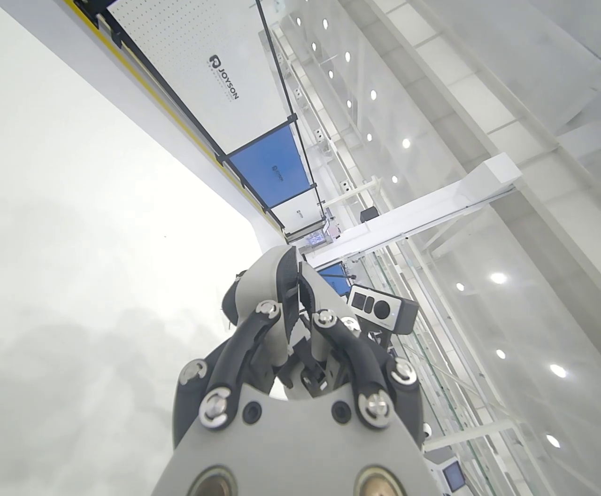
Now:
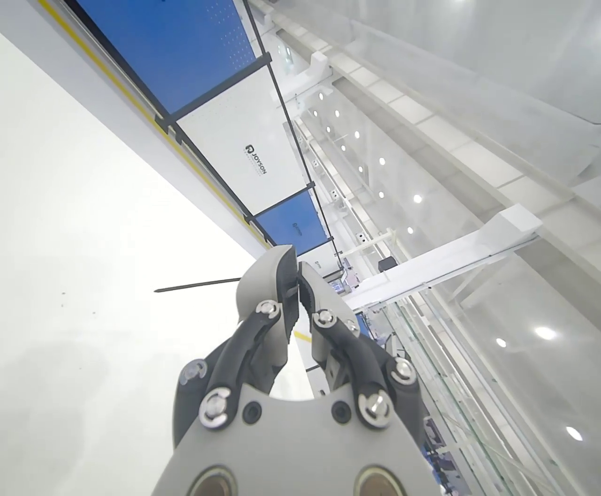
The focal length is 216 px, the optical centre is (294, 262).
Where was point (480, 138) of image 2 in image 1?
[479, 75]
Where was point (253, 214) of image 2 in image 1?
[226, 153]
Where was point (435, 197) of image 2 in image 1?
[424, 142]
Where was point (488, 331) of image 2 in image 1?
[451, 276]
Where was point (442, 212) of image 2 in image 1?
[428, 158]
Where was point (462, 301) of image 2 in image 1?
[433, 250]
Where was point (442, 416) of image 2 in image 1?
[402, 349]
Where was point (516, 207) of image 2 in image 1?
[501, 157]
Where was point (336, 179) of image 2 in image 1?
[322, 115]
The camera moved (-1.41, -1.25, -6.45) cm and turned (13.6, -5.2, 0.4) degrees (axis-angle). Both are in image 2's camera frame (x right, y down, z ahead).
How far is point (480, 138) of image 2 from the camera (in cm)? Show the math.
Same point in image 1: (479, 75)
Lens distortion: too large to triangulate
Estimated depth ≈ 270.7 cm
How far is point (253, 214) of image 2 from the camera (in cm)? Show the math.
Same point in image 1: (226, 153)
Lens distortion: small
Without the rotation = (226, 153) rotated by (-13.6, 5.2, -0.4) degrees = (251, 213)
Parallax in x = 251 - 253 = -2 px, too small to triangulate
Estimated depth ≈ 260.8 cm
